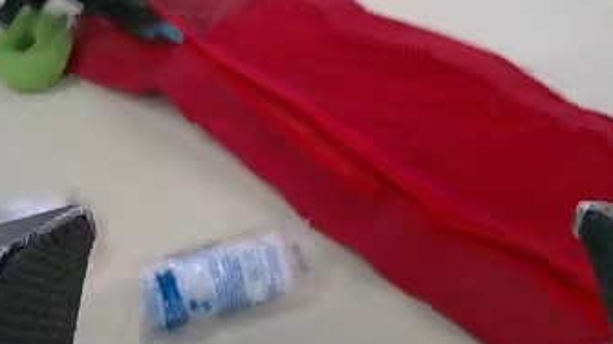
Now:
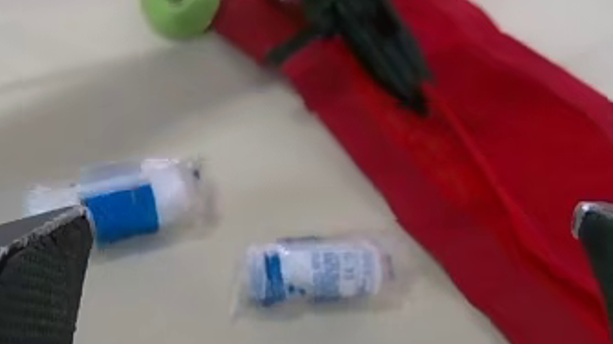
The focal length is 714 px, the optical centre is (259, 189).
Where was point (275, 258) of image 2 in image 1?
[168, 275]
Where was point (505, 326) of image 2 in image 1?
[435, 295]
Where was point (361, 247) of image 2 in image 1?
[262, 243]
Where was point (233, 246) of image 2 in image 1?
[127, 276]
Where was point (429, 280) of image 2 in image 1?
[345, 266]
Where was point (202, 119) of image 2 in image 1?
[78, 155]
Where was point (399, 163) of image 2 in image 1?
[293, 154]
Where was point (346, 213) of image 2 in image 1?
[246, 216]
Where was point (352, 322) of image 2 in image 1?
[269, 328]
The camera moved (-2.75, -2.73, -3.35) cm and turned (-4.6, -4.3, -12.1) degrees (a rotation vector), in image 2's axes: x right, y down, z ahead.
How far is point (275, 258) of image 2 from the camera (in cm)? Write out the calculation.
Same point in image 1: (168, 275)
Lens distortion: small
With the camera's turn undone = (168, 275) rotated by (4.6, 4.3, 12.1) degrees = (212, 202)
Shift in x = 212 − 275 = -63 px
Pixels from centre = 212 − 259 = -47 px
Depth = (focal length × move right − pixels from centre × move ahead) / shift = (714 × (-2.75) − (-47) × (-3.35)) / (-63) = (-1963.5 − 157.45) / (-63) = -2120.95 / (-63) = 33.7 cm
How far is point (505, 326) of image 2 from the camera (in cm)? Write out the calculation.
Same point in image 1: (435, 295)
Lens distortion: small
With the camera's turn undone = (435, 295) rotated by (4.6, 4.3, 12.1) degrees = (470, 279)
Shift in y = 279 − 326 = -47 px
Pixels from centre = 279 − 189 = 90 px
Depth = (focal length × move down − pixels from centre × move ahead) / shift = (714 × (-2.73) − 90 × (-3.35)) / (-47) = (-1949.22 − (-301.5)) / (-47) = -1647.72 / (-47) = 35.1 cm
